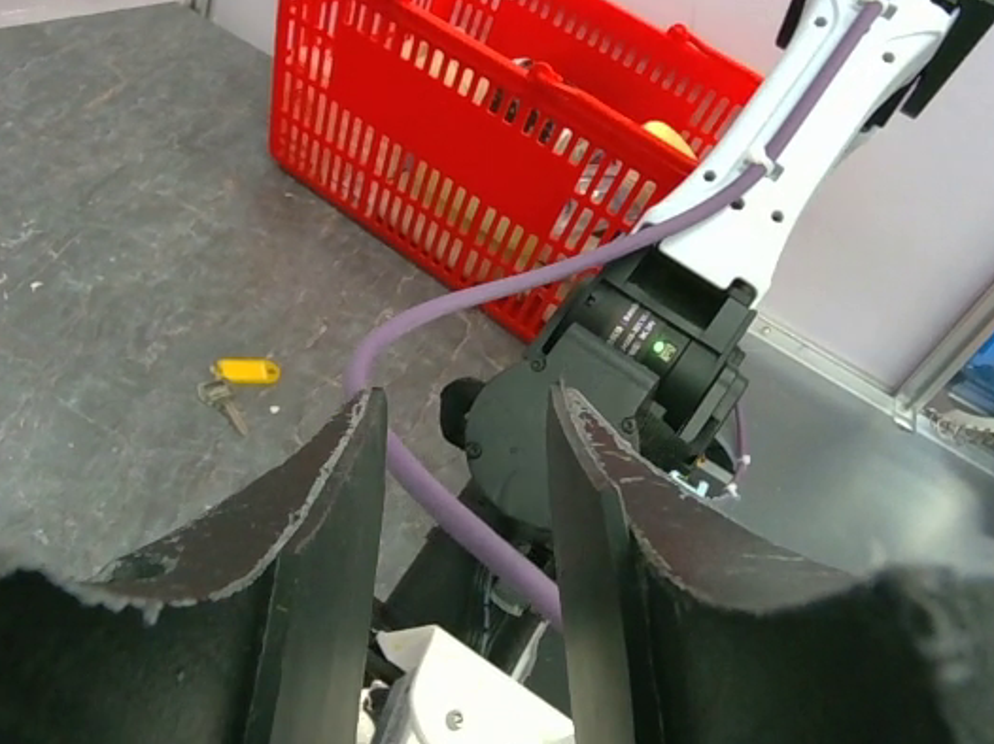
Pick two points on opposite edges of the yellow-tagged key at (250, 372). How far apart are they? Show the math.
Physical size ≈ 4.6 cm
Edge pixels: (214, 372), (278, 372)
Apparent size = 278 - 214 = 64 px
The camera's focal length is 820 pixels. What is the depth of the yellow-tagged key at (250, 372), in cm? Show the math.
Depth = focal length * physical size / apparent size = 820 * 4.6 / 64 = 58.9 cm
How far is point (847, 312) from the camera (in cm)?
90.4
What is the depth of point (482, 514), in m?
0.270
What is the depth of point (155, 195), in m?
0.740
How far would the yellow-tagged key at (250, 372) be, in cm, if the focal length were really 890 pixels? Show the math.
Depth = focal length * physical size / apparent size = 890 * 4.6 / 64 = 64.0 cm
